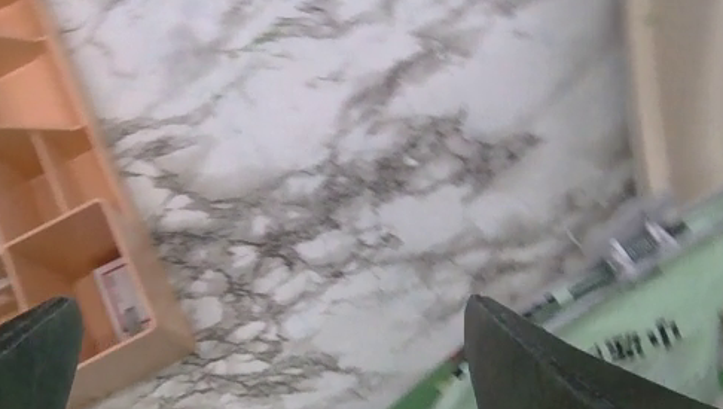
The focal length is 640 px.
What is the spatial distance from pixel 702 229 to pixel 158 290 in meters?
0.280

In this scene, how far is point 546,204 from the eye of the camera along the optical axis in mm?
439

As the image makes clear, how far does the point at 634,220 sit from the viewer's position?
267 mm

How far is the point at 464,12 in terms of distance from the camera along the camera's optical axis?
490 mm

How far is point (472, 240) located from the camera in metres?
0.431

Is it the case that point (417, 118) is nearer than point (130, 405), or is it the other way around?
point (130, 405)

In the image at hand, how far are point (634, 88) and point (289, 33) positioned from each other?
0.244 m

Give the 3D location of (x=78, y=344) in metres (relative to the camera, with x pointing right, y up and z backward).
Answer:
(-0.067, -0.033, -0.145)

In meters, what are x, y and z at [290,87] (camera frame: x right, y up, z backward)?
(-0.053, 0.086, -0.472)

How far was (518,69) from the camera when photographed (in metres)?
0.473

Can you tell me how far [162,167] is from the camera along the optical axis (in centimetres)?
45.3

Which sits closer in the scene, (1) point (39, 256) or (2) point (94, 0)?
(1) point (39, 256)

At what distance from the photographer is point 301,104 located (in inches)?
18.41

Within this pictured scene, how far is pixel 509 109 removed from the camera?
1.517ft

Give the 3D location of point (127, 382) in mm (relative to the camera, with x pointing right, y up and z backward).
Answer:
(-149, -113, -393)

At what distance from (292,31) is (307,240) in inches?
6.48

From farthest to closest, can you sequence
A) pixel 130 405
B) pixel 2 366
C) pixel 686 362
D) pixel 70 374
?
pixel 130 405, pixel 686 362, pixel 70 374, pixel 2 366

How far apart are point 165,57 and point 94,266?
171 mm

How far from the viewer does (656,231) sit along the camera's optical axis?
0.264 metres

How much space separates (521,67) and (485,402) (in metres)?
0.376

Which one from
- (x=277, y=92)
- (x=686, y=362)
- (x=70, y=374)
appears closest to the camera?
(x=70, y=374)

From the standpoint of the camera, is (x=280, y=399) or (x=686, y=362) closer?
(x=686, y=362)

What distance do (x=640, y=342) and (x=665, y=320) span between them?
0.59 inches
